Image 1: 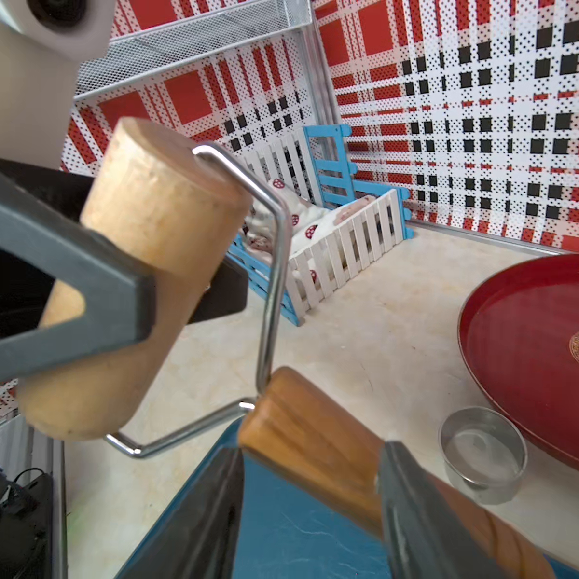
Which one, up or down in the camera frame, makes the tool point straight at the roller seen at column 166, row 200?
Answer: up
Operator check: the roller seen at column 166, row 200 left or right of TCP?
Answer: left
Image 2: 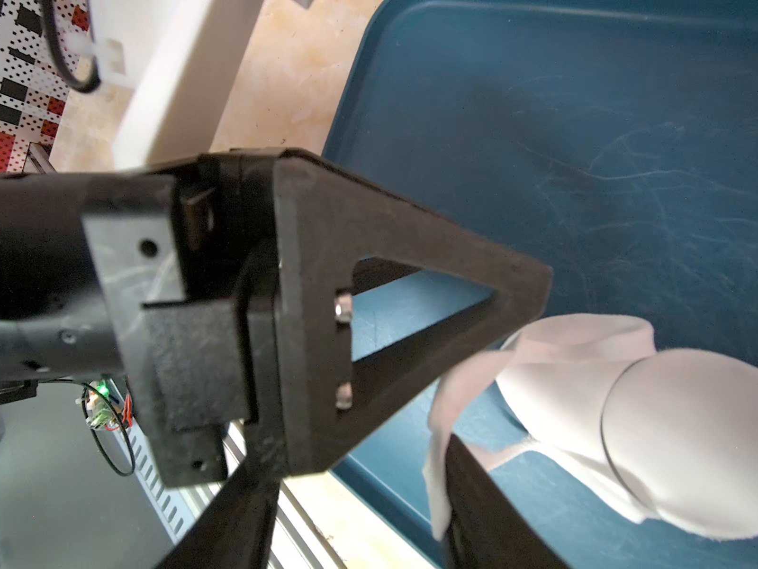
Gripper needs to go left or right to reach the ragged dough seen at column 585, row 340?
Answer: right
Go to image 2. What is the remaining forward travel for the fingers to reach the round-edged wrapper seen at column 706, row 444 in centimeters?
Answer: 2.4 cm
